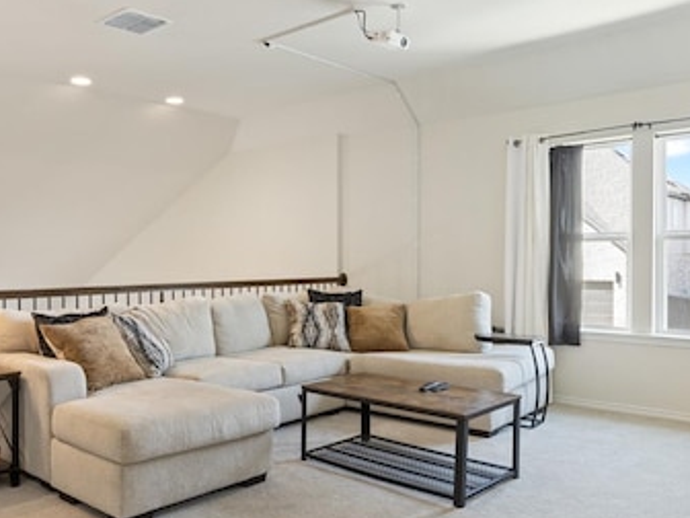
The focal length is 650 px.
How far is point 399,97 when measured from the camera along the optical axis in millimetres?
5997

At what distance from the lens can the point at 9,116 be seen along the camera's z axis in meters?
5.20

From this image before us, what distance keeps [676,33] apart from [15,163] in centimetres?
533

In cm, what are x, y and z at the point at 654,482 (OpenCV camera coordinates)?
(158, 115, 352)

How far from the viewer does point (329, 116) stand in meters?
6.54

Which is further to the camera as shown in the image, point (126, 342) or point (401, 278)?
point (401, 278)

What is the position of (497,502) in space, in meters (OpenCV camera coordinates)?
(0.71, 1.15, 3.14)

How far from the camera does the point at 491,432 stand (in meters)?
4.35

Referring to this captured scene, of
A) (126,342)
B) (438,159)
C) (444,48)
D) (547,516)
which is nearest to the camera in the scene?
(547,516)

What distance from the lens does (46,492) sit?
3.11 metres

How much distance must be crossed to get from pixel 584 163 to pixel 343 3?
2621 mm

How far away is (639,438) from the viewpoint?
14.2 feet

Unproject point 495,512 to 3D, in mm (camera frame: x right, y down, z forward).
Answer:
(674, 1152, 3015)

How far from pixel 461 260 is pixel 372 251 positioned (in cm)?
93

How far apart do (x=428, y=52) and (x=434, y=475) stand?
3.08 meters

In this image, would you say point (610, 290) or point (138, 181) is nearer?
point (610, 290)

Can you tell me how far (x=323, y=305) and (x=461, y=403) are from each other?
2228mm

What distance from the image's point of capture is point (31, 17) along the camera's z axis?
12.5ft

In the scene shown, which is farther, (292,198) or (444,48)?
(292,198)

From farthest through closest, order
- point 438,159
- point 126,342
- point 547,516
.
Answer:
point 438,159, point 126,342, point 547,516

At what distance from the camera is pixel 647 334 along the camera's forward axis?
5079 mm

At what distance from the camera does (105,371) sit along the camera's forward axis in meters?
3.44

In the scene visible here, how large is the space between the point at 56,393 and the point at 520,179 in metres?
3.99
